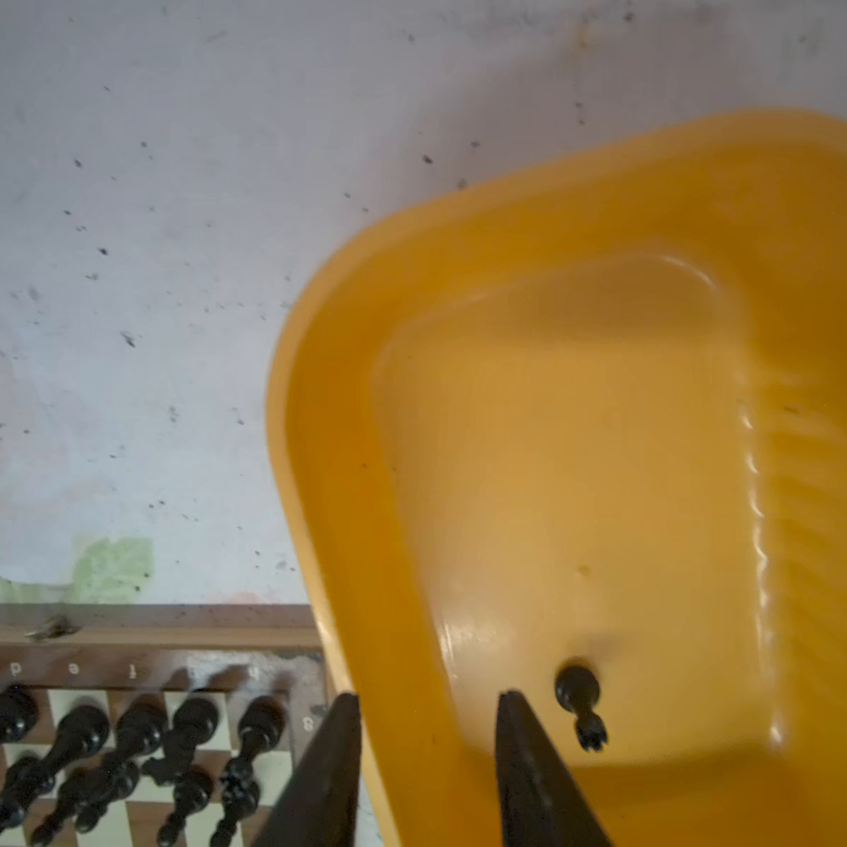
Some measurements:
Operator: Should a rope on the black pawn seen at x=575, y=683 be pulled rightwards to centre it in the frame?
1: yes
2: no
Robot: 2
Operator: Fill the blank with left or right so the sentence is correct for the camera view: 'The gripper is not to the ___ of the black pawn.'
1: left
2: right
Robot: 2
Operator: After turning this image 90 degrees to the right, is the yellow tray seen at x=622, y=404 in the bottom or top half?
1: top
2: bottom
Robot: 2
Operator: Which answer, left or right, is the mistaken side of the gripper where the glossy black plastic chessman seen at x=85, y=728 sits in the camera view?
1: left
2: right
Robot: 2
